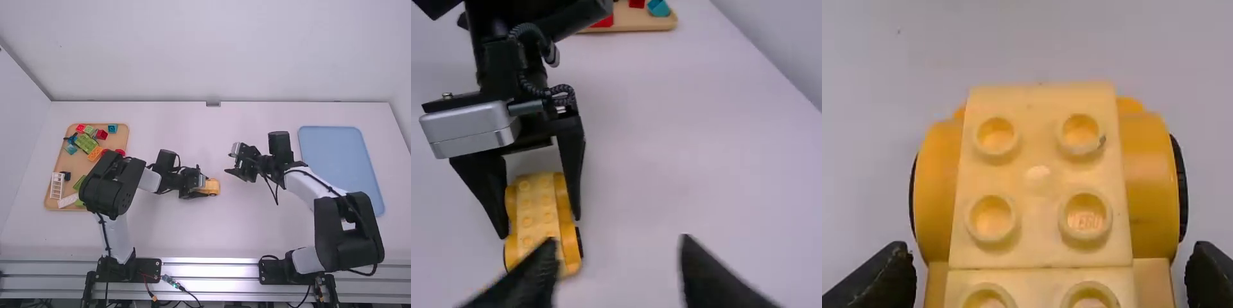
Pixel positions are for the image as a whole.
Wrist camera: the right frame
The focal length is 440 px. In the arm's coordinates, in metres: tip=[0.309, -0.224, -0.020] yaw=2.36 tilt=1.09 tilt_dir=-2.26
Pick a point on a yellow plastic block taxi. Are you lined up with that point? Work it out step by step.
Yellow plastic block taxi: at (1040, 212)
Going straight down, the gripper lands at: (1045, 268)
Offset right in the picture ≈ 0.004 m
Offset up in the picture ≈ 0.002 m
Picture right, in the arm's axes = (cos(yaw), sin(yaw)) = (cos(2.36), sin(2.36)) = (-0.710, 0.704)
Picture up, in the arm's axes = (-sin(yaw), cos(yaw)) = (-0.704, -0.710)
Move = offset right × picture right + offset up × picture up = 0.004 × (-0.710, 0.704) + 0.002 × (-0.704, -0.710) = (-0.004, 0.001) m
Goal = tip + move = (0.309, -0.224) + (-0.004, 0.001) = (0.305, -0.223) m
Length of the move = √((-0.004)² + 0.001²) = 0.004 m
Lined up (within 0.02 m)? 0.004 < 0.02, so yes
